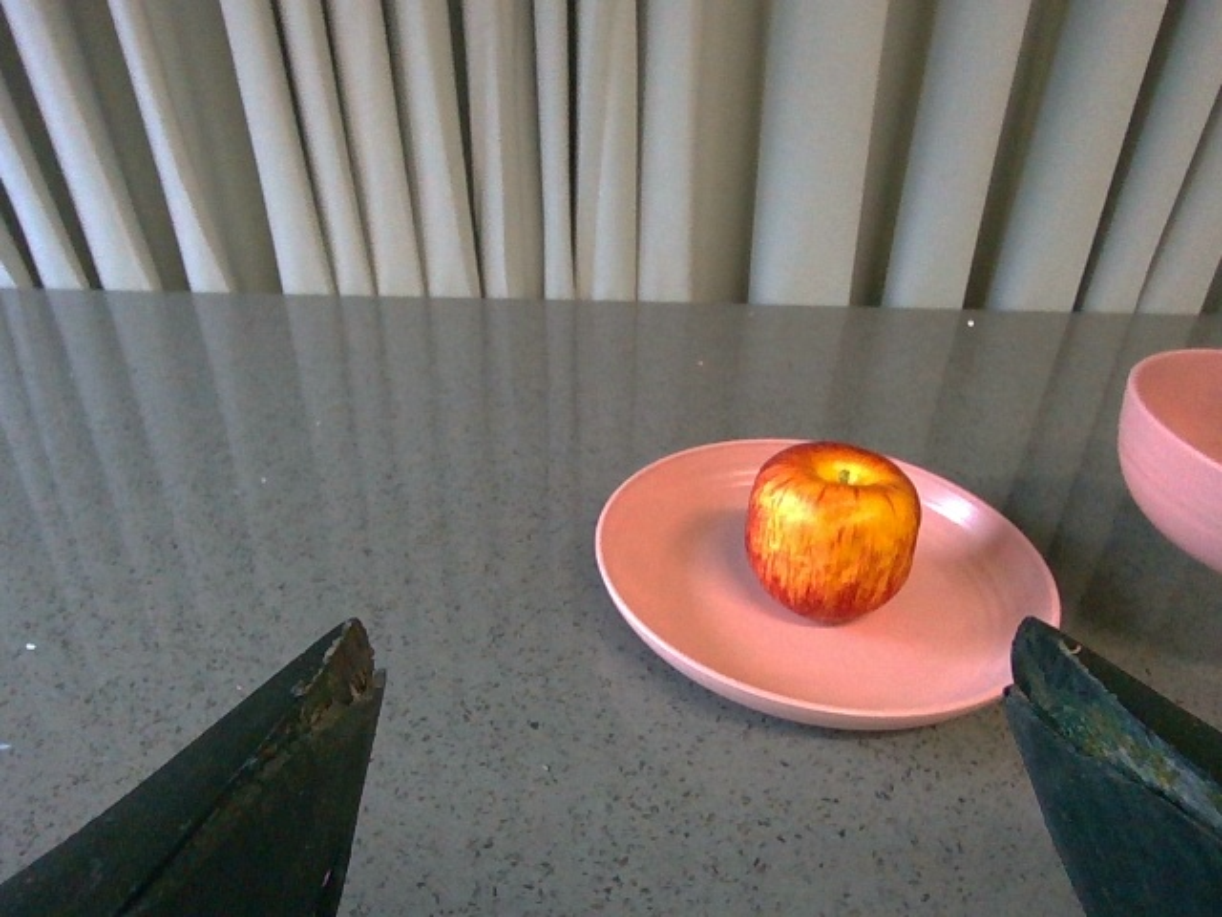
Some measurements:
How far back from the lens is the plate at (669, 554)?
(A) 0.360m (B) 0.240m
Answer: (A)
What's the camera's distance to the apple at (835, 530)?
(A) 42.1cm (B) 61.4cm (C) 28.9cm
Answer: (C)
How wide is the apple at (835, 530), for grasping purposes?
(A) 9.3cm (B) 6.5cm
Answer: (B)
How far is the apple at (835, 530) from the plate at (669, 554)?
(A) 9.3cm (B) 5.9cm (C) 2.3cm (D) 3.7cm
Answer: (A)
